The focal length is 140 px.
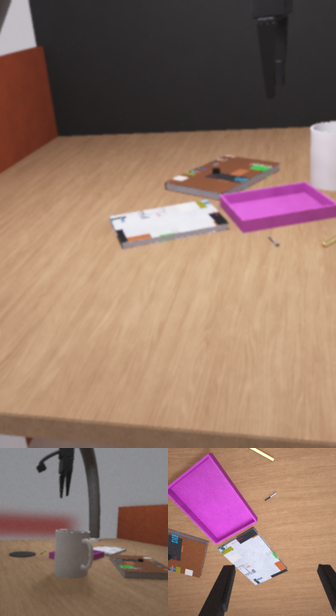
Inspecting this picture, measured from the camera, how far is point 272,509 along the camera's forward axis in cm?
34.4

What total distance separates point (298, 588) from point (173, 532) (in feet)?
1.44

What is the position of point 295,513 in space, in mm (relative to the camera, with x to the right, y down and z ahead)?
(110, -46, 344)

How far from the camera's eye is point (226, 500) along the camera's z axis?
0.34m

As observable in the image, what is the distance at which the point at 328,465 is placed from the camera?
0.28 m

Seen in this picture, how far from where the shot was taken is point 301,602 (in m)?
0.53

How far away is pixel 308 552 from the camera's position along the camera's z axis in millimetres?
404

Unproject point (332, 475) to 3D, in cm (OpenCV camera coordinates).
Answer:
(17.6, -12.3, 29.0)

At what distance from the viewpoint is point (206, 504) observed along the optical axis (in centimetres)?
35.1

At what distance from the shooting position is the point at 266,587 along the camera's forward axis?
1.642 feet

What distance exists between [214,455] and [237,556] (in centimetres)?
26.2

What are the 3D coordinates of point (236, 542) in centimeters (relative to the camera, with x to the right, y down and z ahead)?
(-4.3, 3.0, 39.2)

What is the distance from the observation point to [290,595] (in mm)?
516

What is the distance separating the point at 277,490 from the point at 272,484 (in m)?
0.02

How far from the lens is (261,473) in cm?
30.3
